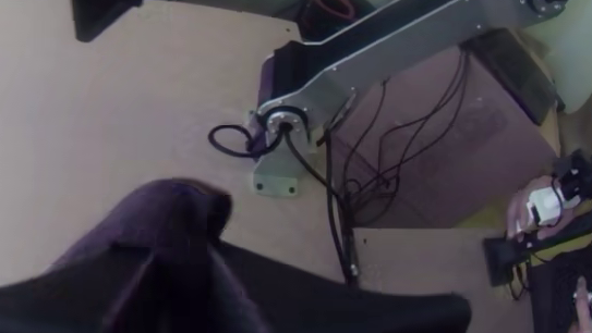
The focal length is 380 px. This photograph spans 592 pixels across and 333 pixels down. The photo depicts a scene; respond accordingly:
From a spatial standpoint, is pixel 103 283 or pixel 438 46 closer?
pixel 103 283

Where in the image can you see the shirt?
(162, 212)

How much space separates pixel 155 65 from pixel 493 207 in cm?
81.6

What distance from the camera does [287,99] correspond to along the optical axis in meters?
0.36

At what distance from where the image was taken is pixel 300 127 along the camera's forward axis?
0.38 metres

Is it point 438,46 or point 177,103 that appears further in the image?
point 177,103

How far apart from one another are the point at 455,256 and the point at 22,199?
0.56 meters

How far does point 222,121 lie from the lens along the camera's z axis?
44.2 centimetres

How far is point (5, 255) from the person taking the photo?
267 mm

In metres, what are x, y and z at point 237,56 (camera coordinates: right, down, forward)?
(-0.078, -0.154, 0.506)

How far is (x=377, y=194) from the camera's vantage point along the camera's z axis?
3.099 feet

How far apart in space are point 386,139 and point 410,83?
152 millimetres

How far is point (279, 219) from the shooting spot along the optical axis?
411 mm

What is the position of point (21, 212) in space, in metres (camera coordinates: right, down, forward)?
(-0.261, 0.050, 0.291)

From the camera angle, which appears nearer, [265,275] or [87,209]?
[265,275]

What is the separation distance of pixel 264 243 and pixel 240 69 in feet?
0.79

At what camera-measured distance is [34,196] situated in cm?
30.4

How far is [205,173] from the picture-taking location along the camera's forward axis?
1.309 ft
